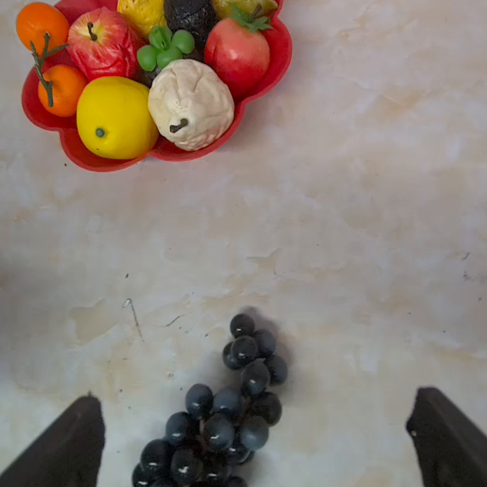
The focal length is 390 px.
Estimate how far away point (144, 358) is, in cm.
30.1
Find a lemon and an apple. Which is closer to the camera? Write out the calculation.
Lemon: at (118, 132), depth ≈ 30.2 cm
Apple: at (103, 44), depth ≈ 34.8 cm
Compare the depths: 30.2 < 34.8
Closer to the camera: lemon
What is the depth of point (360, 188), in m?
0.327
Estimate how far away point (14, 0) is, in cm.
50.6
